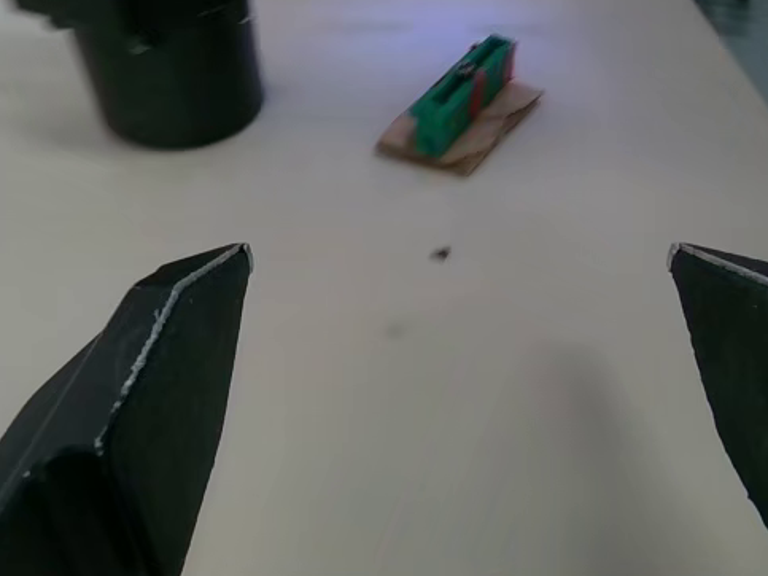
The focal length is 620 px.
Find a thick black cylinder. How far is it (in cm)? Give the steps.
Position in the image: (185, 91)
Endpoints: (95, 92), (256, 68)
Span in the image = √((256 − 95)² + (92 − 68)²) = 163 px
Physical span ≈ 4.4 cm
Depth = focal length × physical span ÷ span in the image = 620 × 4.4 ÷ 163 = 16.7 cm
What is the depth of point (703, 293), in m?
0.092
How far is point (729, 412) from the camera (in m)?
0.084
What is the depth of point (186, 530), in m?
0.072
